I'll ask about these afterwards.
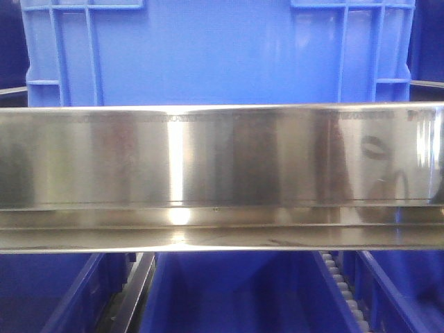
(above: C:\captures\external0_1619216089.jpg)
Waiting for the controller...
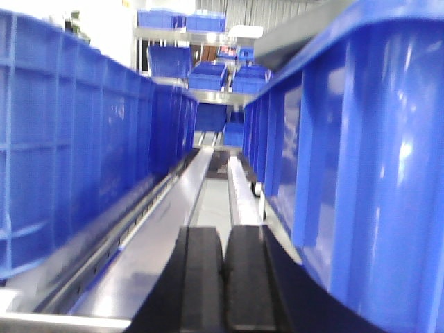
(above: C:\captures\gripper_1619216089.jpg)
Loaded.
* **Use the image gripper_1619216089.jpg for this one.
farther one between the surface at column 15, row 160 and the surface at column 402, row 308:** surface at column 15, row 160
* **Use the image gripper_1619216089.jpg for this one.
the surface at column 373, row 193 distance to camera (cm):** 16.7
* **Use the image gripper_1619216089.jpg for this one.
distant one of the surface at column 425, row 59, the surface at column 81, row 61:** surface at column 81, row 61
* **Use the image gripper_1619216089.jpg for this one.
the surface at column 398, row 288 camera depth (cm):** 16.8
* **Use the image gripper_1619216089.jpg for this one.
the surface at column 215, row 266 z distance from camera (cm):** 9.0
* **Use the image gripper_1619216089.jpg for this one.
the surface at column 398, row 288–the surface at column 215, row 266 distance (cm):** 12.3
